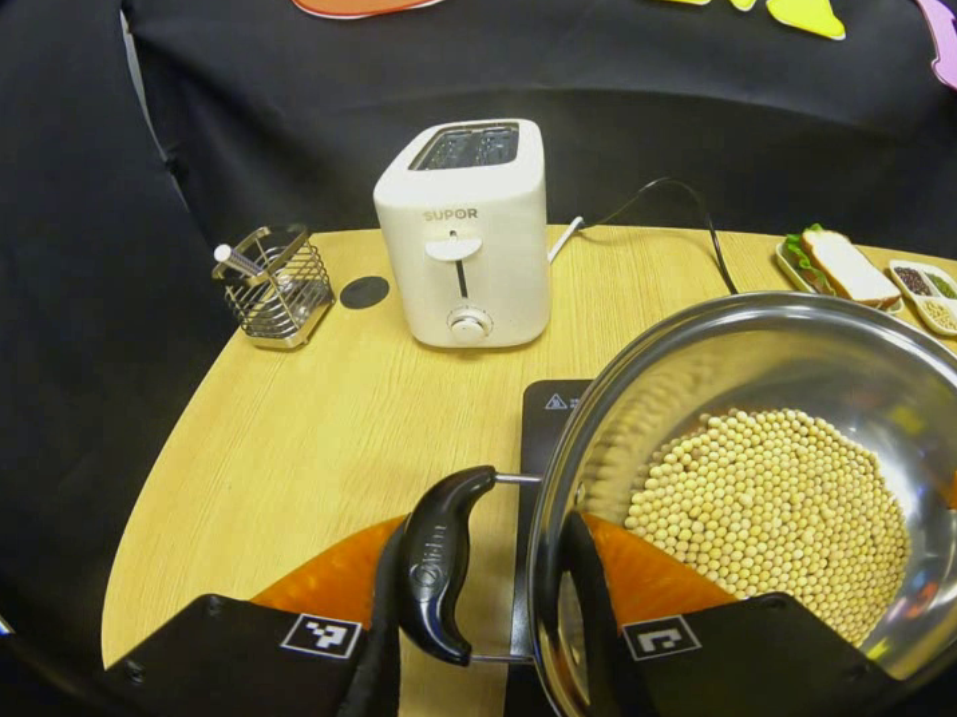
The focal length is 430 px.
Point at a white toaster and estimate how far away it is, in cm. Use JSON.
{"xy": [459, 194], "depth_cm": 24.1}
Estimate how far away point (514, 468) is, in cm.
26.5
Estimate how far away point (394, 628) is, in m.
0.07
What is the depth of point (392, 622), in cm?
7.4
